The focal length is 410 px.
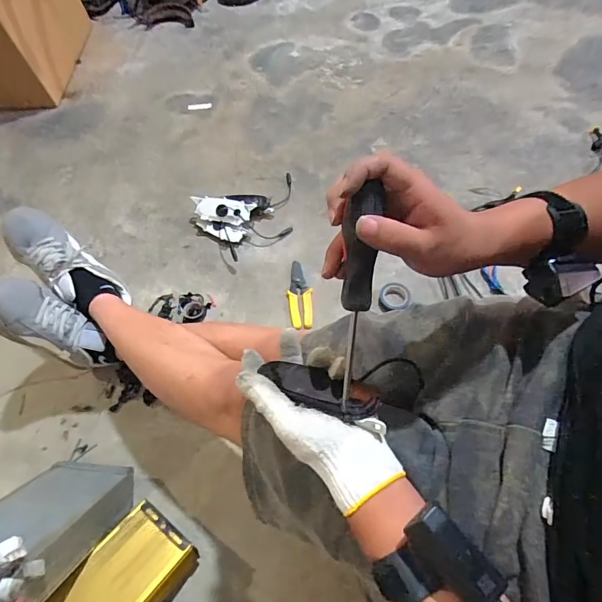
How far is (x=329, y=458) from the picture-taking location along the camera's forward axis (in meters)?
0.361

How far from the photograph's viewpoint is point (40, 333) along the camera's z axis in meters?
0.681

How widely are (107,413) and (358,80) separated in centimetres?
109.0

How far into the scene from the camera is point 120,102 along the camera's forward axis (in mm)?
1149

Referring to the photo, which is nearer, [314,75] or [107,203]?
[107,203]

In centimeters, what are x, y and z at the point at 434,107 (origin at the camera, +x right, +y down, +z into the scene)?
(37.0, -53.5, 114.9)

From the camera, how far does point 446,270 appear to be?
0.337m

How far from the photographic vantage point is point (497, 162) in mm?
1049

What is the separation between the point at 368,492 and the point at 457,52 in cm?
136.1

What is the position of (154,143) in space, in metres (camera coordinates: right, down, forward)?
(-0.384, -0.414, 1.090)

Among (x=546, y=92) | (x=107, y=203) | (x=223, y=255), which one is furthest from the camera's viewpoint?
(x=546, y=92)

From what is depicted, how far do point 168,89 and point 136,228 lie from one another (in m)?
0.500

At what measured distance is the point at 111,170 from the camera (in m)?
1.057

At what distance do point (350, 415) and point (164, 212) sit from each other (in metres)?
0.803

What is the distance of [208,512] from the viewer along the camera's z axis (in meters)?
0.701

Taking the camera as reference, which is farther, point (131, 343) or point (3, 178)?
point (3, 178)

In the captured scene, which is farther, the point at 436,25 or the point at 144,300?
the point at 436,25

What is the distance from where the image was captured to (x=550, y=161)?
1034mm

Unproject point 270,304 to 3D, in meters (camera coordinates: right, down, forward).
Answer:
(-0.066, 0.007, 0.888)

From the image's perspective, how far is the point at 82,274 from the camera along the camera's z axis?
73.0 cm

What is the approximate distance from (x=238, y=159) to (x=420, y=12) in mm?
845

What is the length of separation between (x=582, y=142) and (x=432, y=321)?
0.896 meters

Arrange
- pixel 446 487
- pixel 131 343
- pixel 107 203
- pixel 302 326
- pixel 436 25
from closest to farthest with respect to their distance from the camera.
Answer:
pixel 446 487 < pixel 131 343 < pixel 302 326 < pixel 107 203 < pixel 436 25
